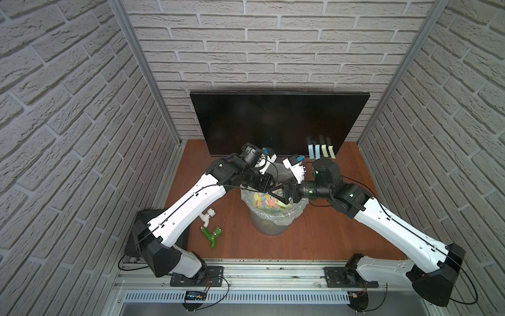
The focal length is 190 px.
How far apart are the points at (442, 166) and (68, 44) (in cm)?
126.5
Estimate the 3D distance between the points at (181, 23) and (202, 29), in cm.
8.5
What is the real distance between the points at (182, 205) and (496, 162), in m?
0.859
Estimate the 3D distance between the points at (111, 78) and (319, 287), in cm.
110.6
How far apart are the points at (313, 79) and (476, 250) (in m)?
0.866
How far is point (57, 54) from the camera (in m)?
0.502
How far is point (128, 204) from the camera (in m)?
0.800
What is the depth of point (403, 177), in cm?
88.8
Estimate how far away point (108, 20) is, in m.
0.686
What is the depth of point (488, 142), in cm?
55.4
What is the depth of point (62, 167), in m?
0.525
